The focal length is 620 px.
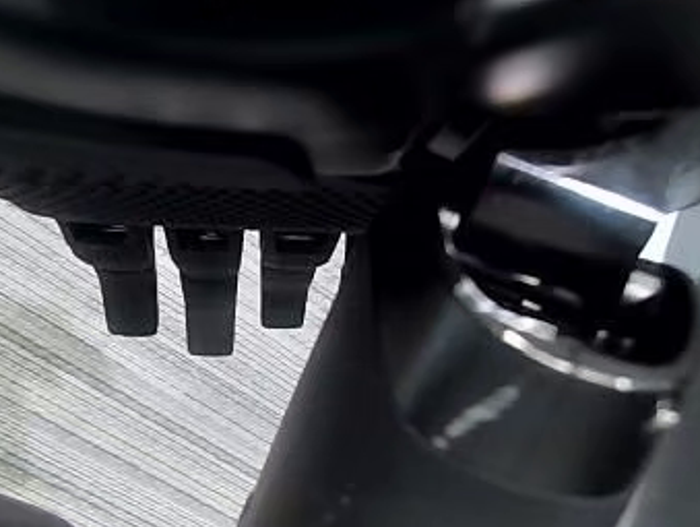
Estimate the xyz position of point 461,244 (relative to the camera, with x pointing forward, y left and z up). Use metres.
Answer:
(0.066, -0.011, 0.002)

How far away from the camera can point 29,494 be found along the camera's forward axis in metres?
0.511

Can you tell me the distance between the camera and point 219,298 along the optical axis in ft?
0.619

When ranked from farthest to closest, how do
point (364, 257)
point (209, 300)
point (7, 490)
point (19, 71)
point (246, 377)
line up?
point (246, 377), point (7, 490), point (209, 300), point (364, 257), point (19, 71)

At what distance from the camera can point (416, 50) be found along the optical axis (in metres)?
0.053

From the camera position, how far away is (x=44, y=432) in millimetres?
525

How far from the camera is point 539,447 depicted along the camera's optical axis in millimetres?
62

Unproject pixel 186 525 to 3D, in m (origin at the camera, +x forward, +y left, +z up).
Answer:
(0.576, 0.159, -0.257)

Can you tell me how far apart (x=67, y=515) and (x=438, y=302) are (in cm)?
57.5

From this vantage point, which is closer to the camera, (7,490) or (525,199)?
(525,199)

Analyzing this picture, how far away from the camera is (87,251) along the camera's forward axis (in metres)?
0.109

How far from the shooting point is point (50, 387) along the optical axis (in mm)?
535

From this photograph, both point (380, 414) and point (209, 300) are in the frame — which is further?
point (209, 300)

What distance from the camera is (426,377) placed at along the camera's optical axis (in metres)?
0.063

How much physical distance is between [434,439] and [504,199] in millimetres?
25

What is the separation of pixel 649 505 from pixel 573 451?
72.1cm

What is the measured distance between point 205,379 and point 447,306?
58.5cm

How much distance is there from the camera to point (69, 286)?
56.0 cm

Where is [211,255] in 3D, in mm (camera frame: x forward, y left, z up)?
(122, 27, 1)

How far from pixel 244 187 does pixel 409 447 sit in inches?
1.30

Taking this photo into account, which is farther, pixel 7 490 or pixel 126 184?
pixel 7 490

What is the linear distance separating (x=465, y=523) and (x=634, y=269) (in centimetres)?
3.2

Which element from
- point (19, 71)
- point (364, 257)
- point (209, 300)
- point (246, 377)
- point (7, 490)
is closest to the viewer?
point (19, 71)
